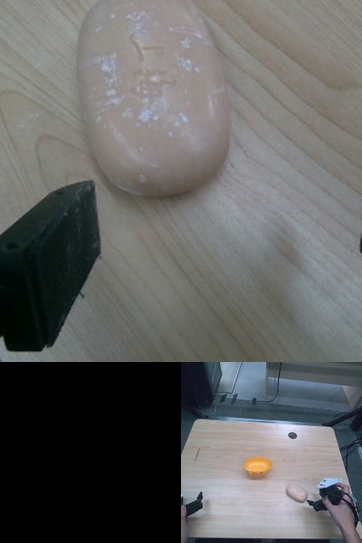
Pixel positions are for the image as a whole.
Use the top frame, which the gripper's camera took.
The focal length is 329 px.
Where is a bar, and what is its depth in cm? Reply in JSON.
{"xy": [153, 94], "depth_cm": 11.9}
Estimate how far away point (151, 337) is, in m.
0.123
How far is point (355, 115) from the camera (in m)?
0.150
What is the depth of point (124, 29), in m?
0.126
